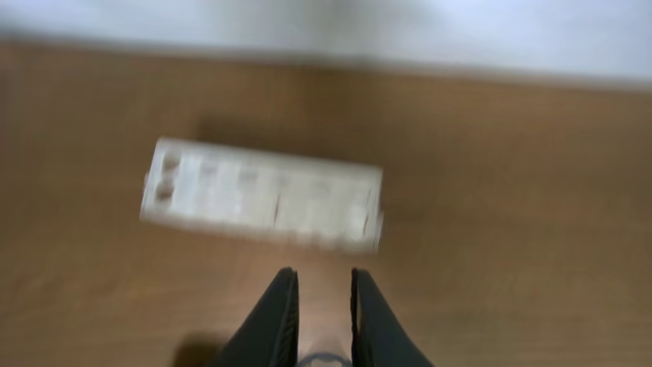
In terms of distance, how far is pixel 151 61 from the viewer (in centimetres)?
37.4

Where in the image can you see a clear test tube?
[325,358]

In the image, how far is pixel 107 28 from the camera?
0.37m

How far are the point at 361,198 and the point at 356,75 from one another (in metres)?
0.18

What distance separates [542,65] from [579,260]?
21.3 centimetres

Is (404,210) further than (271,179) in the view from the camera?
Yes

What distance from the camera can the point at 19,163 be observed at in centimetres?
34.6

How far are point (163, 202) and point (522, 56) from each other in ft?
1.26

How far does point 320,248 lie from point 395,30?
23.3 centimetres

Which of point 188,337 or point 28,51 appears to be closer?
point 188,337

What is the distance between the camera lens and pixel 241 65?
0.37m

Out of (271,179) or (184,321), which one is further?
(184,321)

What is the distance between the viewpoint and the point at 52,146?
0.35 metres

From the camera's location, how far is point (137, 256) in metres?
0.33

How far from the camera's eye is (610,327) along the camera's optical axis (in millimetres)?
320

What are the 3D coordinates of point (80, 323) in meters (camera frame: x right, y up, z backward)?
(-0.230, -0.130, -0.313)

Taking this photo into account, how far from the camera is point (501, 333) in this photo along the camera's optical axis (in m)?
0.32

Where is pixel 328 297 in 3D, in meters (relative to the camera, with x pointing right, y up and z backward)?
(0.004, -0.106, -0.321)
